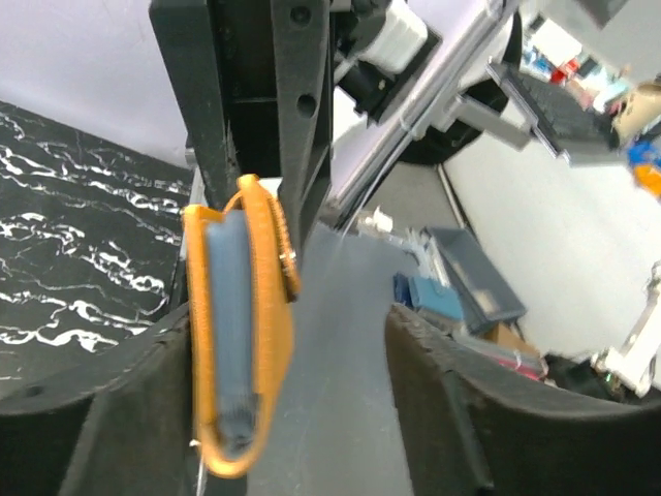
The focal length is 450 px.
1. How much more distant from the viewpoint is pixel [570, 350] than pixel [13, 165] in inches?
The gap is 67 inches.
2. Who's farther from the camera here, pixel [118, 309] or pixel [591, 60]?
Pixel [591, 60] is more distant.
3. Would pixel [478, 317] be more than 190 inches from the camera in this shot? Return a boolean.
False
